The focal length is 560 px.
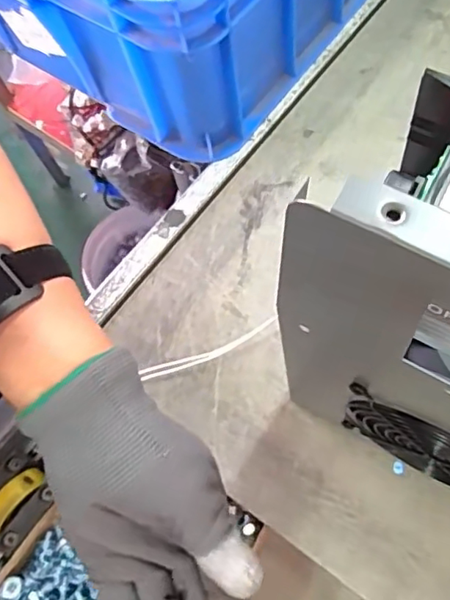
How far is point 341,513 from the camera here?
1.348ft

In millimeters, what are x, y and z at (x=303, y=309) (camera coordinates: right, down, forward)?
(34, 3, 240)

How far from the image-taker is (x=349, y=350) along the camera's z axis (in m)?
0.264

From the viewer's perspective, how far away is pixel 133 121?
0.555 metres

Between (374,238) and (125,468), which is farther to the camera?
(125,468)

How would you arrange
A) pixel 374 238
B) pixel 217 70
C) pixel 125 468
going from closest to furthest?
pixel 374 238
pixel 125 468
pixel 217 70

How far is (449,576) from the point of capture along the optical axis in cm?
38.9

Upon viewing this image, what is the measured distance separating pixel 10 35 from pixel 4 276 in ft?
1.256

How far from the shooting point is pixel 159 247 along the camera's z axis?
0.501 meters

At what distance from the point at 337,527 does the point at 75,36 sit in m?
0.444

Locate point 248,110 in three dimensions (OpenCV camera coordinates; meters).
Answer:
(0.023, -0.186, 0.531)

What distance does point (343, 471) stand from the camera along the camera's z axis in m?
0.421

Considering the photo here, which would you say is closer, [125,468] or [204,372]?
[125,468]

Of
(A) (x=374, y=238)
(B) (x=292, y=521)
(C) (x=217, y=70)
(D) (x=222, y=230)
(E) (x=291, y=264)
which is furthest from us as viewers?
(D) (x=222, y=230)

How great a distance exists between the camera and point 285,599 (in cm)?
46.9

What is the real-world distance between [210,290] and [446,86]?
25.3 centimetres

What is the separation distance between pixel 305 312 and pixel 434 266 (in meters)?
0.100

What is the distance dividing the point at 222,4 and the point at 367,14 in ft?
0.929

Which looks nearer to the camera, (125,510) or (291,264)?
(291,264)

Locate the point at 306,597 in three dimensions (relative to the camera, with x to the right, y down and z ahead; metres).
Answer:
(0.066, 0.227, 0.468)

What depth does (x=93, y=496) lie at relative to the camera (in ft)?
1.013

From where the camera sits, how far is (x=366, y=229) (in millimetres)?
150

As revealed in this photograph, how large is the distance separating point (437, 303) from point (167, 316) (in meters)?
0.337
